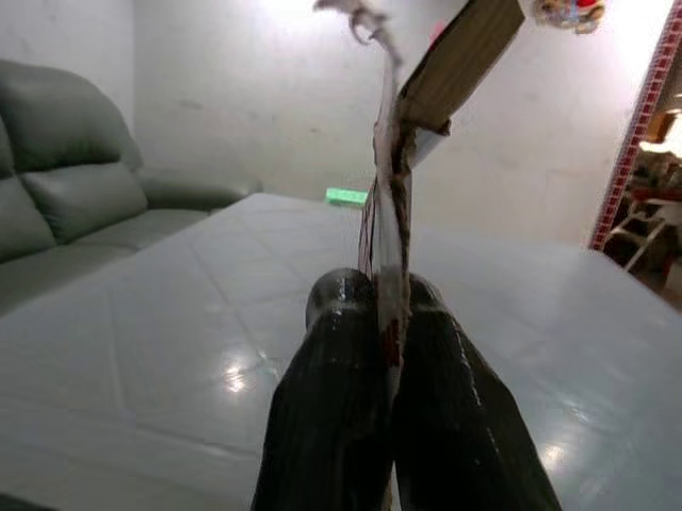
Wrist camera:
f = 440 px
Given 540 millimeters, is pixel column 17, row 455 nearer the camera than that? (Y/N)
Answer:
Y.
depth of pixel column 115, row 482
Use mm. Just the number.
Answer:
226
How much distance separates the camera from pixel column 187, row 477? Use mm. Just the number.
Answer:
235
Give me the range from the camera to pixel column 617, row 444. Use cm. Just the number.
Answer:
31.5
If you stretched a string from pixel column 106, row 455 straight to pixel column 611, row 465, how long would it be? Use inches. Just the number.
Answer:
12.6
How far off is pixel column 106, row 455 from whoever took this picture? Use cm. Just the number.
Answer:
24.1
